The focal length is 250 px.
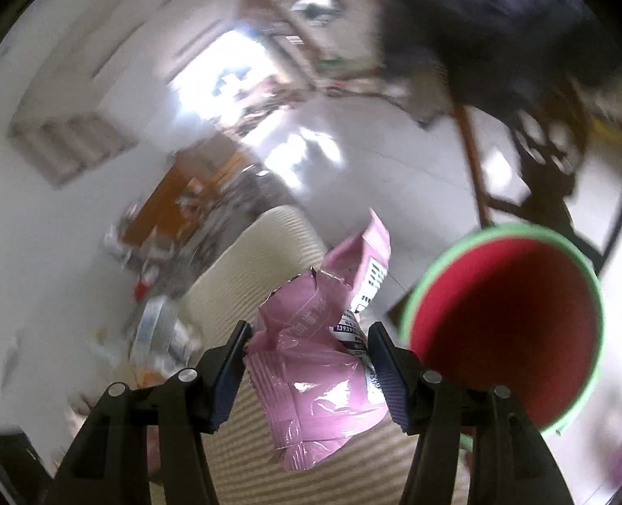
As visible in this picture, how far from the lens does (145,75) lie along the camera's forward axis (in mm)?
2231

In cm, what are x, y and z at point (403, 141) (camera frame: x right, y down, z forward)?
(66.6, -81.0, 163.5)

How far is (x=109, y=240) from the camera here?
1052 millimetres

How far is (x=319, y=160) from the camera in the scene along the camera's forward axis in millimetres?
2263

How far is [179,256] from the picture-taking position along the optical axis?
71.8 cm

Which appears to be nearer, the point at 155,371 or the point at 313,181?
the point at 155,371

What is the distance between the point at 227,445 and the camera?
8.52 inches

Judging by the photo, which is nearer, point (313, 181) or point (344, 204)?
point (344, 204)

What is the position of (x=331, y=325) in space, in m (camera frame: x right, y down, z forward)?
(0.010, 0.033, 0.112)

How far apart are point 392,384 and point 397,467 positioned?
109mm

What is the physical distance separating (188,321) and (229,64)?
17.930ft

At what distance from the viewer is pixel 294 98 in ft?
14.450

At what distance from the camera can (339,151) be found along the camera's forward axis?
2143 millimetres

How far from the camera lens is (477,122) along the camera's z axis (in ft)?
1.284

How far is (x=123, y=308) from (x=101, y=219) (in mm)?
669

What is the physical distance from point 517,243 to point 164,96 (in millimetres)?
3965

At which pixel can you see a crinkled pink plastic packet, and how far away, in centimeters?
(312, 382), 9.5 centimeters

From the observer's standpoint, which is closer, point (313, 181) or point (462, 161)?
point (462, 161)
